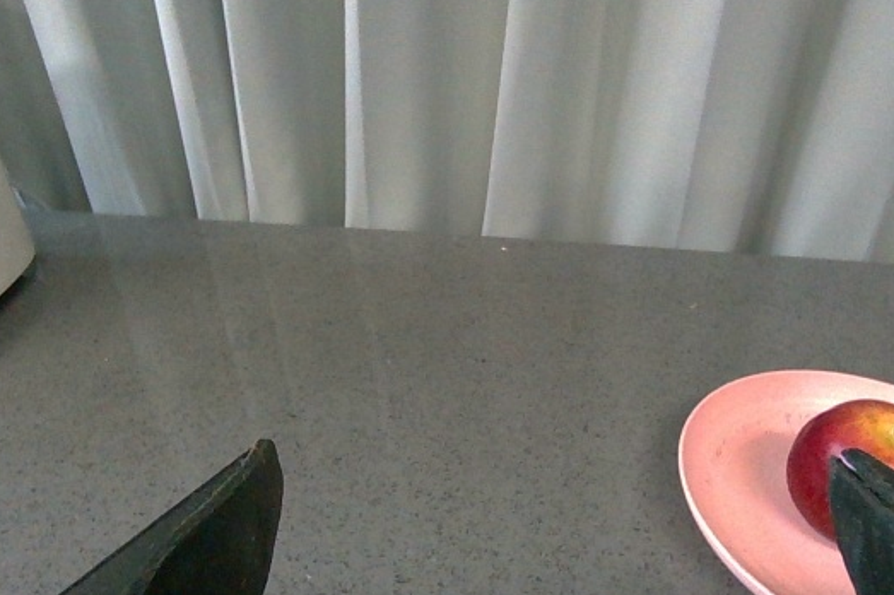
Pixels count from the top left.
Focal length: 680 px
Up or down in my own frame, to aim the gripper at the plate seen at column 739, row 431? down
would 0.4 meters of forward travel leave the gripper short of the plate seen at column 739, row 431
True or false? False
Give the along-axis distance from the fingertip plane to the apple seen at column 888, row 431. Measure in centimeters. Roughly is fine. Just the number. 21
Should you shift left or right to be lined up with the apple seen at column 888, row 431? right
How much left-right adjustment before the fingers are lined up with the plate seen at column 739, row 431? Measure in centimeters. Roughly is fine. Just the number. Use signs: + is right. +16
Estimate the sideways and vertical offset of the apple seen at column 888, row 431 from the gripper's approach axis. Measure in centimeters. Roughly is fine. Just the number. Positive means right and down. [+21, +16]
